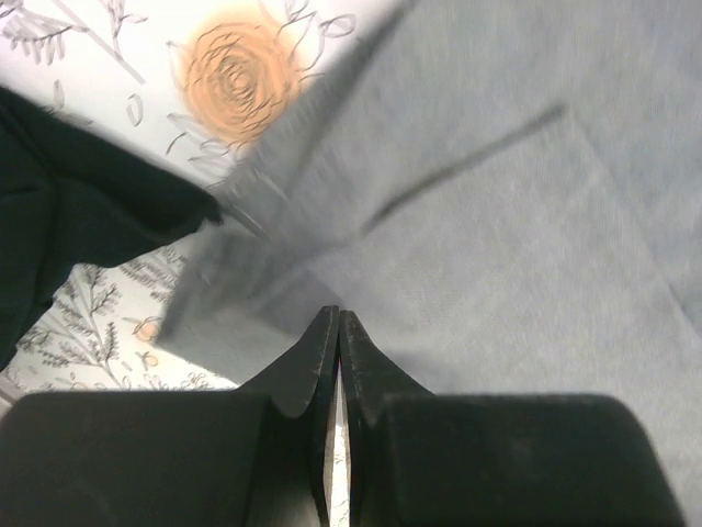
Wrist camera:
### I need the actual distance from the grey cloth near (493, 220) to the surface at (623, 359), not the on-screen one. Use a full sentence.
The 3D distance between the grey cloth near (493, 220) and the surface at (623, 359) comes to 91 millimeters.

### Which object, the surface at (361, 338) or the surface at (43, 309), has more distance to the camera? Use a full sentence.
Looking at the surface at (361, 338) and the surface at (43, 309), the one further back is the surface at (43, 309).

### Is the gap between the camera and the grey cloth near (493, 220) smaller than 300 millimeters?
Yes.

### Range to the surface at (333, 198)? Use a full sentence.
The range from the camera to the surface at (333, 198) is 167 millimeters.

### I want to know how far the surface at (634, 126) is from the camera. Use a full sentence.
The surface at (634, 126) lies at roughly 142 millimeters from the camera.

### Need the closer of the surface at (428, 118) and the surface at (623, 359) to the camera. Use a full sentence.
Between the surface at (623, 359) and the surface at (428, 118), the nearer to the camera turns out to be the surface at (428, 118).

